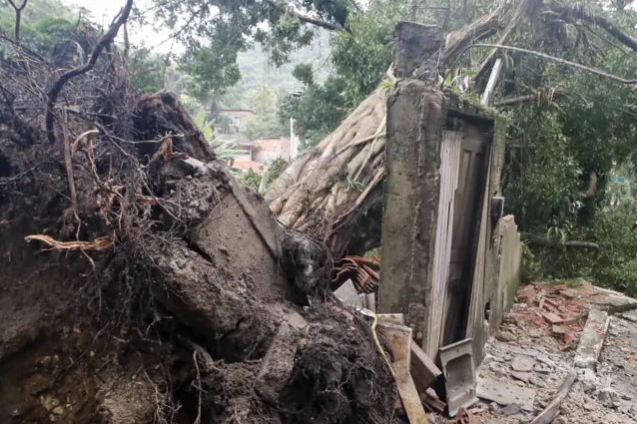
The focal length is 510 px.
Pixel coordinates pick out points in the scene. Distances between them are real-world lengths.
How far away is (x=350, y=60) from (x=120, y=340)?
9167mm

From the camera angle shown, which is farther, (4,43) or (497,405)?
(497,405)

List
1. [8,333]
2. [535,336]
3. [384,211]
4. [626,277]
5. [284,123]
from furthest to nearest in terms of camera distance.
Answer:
[284,123] → [626,277] → [535,336] → [384,211] → [8,333]

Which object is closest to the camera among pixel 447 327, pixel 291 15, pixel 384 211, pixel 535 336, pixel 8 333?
pixel 8 333

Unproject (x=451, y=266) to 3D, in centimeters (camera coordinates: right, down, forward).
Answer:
(112, 46, 415)

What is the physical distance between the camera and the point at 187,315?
2.07m

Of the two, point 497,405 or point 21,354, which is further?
point 497,405

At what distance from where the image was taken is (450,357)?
3943mm

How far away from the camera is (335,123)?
12624 mm

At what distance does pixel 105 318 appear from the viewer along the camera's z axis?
6.51 ft

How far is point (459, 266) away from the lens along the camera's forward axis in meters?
4.24

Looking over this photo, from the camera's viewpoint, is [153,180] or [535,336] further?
[535,336]

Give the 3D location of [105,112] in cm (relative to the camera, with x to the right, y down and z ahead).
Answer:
(-91, -43, 234)

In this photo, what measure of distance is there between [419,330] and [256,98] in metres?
44.7

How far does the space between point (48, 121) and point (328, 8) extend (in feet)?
38.7

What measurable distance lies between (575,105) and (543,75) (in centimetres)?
80

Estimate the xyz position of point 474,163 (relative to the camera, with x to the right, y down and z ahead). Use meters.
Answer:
(1.34, -0.42, 4.27)

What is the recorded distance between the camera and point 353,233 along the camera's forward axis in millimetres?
4222

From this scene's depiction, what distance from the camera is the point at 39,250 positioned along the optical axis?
77.6 inches

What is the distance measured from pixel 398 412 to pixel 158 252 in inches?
64.0

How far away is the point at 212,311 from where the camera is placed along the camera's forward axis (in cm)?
207

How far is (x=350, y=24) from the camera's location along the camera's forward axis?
9.99 metres

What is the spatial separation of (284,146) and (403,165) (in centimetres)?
2735
